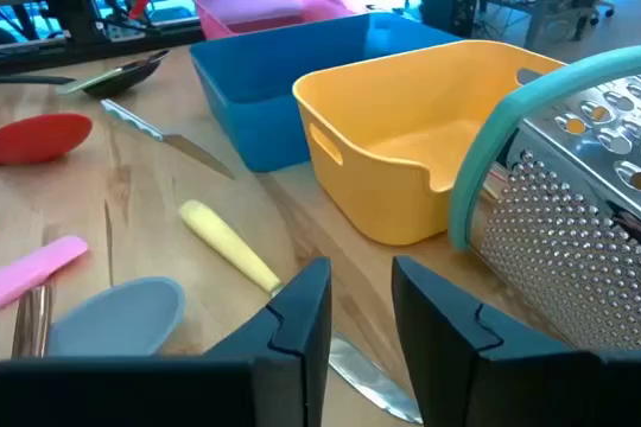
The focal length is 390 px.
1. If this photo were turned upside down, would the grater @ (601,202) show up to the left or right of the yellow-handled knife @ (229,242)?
left
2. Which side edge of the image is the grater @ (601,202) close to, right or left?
right
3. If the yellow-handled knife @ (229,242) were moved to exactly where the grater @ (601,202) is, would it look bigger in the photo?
yes
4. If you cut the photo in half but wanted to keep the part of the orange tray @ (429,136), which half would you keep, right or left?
right
